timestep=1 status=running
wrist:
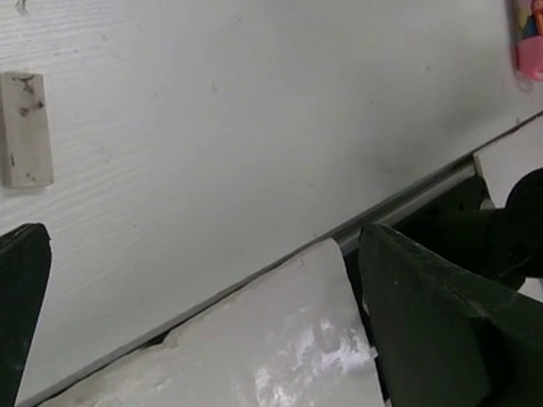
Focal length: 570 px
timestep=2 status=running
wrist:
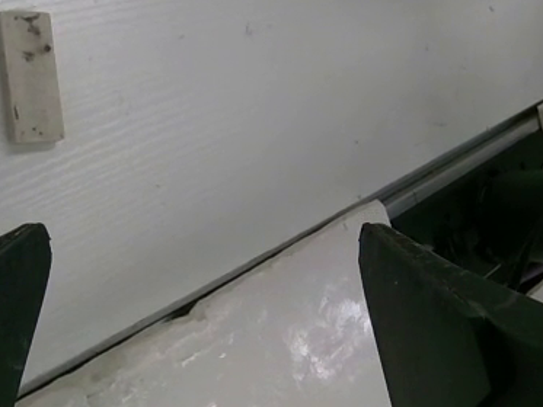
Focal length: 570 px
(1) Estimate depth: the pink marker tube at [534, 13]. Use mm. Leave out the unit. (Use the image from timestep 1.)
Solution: 572
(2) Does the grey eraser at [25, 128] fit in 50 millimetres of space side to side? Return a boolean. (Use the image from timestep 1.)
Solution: True
